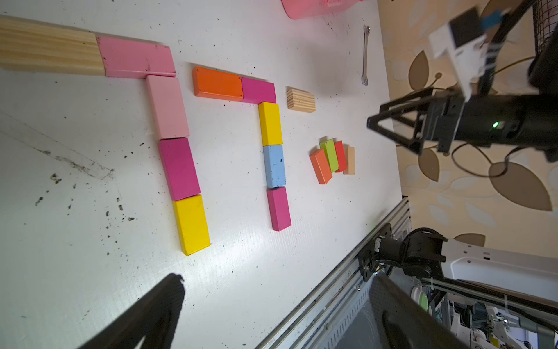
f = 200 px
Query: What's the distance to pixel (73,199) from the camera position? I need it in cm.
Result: 16.7 cm
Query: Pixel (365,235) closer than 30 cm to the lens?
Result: no
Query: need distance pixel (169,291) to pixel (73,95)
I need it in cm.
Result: 19.4 cm
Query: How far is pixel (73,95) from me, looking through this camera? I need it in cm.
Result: 17.1 cm
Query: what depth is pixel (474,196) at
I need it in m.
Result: 0.596 m
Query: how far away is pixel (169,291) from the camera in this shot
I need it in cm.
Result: 8.4 cm
